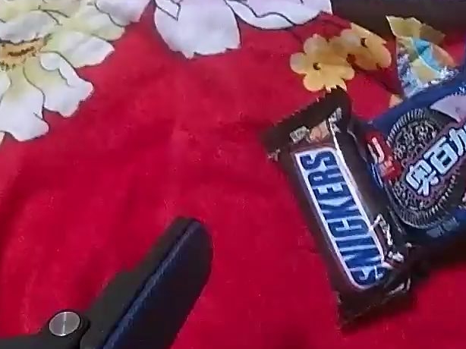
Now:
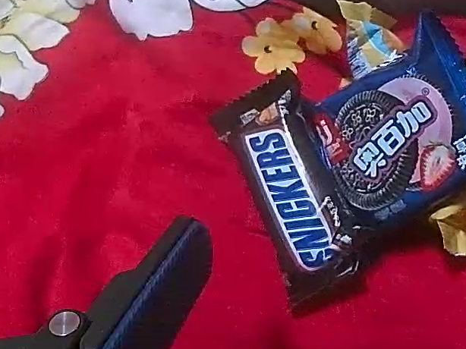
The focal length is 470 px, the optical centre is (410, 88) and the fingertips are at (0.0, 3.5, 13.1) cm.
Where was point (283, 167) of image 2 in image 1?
[335, 186]
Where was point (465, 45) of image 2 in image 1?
out of view
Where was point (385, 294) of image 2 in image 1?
[434, 311]
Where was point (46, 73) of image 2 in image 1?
[91, 91]
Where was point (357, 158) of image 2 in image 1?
[410, 176]
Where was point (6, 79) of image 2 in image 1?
[50, 96]
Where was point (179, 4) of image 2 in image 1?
[225, 22]
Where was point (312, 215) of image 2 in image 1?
[364, 234]
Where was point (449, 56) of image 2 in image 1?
out of view
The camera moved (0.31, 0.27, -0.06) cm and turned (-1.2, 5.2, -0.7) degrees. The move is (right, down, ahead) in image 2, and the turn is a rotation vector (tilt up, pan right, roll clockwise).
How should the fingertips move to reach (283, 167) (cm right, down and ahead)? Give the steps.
In image 1: (335, 186)
Lens distortion: small
With the camera's turn undone = (335, 186) rotated by (1.2, -5.2, 0.7) degrees = (290, 176)
Parallax in y = 176 - 167 = 9 px, too small to triangulate
Depth by eye ≈ 16.1 cm
Right of the camera ≈ -4.5 cm
Down from the camera ≈ 2.8 cm
From the fingertips = (right, down, depth) - fingertips = (-4.5, 2.8, 16.1) - (0.0, 3.5, 13.1) = (-4.5, -0.7, 3.0) cm
Between the fingers? no
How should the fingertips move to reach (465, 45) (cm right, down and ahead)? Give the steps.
In image 1: out of view, so can't triangulate
Depth by eye ≈ 21.7 cm
Right of the camera = (x - centre x) · depth / focal length = (465 - 410) · 21.7 / 470 = 2.5 cm
Down from the camera = (y - centre y) · depth / focal length = (45 - 88) · 21.7 / 470 = -2.0 cm
From the fingertips = (right, down, depth) - fingertips = (2.5, -2.0, 21.7) - (0.0, 3.5, 13.1) = (2.5, -5.5, 8.6) cm
Between the fingers? no
